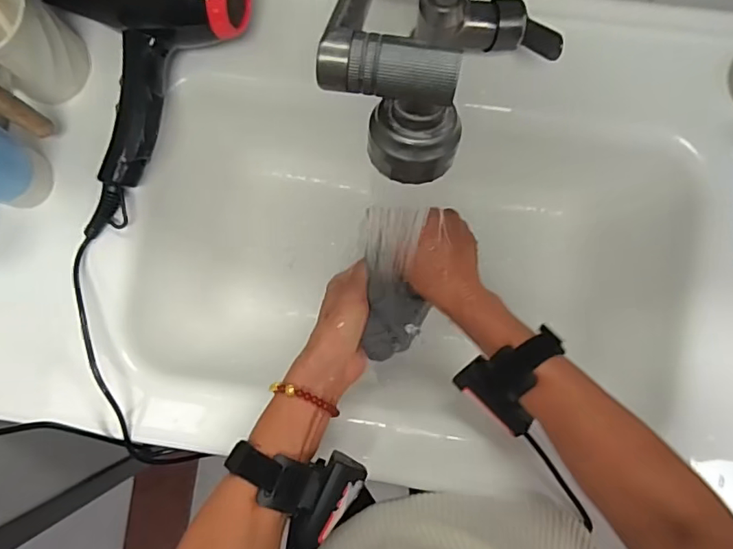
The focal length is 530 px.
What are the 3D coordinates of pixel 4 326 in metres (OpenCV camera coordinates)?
(-0.327, 0.048, 0.460)

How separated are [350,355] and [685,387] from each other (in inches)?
11.94

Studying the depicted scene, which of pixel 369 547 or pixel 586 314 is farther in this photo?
pixel 586 314

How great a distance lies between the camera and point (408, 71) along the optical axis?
0.24 metres

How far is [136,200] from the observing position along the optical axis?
478 mm

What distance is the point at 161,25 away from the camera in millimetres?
467

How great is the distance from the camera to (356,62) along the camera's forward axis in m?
0.24

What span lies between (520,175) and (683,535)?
0.35 meters

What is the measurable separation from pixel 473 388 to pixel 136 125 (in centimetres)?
36.0

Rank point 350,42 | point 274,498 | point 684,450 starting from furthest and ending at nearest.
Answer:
point 684,450 → point 274,498 → point 350,42

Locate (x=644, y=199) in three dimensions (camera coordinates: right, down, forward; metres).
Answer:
(0.253, -0.067, 0.493)

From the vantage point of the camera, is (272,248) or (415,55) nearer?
(415,55)

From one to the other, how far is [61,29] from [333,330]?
1.126 ft

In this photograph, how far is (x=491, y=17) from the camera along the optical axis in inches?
17.10

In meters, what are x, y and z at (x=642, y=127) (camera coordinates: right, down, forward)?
(0.249, -0.132, 0.491)

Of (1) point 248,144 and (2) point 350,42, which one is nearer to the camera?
(2) point 350,42

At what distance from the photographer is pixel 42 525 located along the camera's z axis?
2.007 ft

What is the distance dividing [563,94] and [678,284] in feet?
0.68

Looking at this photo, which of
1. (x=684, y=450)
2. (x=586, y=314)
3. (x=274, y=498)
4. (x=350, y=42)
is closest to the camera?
(x=350, y=42)

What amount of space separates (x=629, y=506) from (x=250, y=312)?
1.338ft

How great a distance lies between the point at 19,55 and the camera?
1.343 ft

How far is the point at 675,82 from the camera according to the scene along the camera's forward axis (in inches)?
18.86

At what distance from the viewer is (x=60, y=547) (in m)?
1.19
